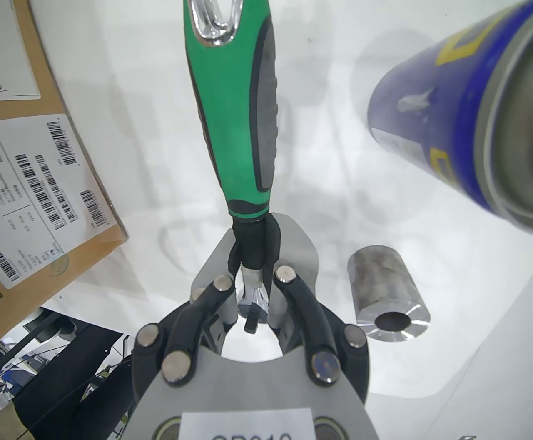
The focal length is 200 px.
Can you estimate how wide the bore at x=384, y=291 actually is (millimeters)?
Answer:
39 mm
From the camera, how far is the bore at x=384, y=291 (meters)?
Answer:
0.109 m
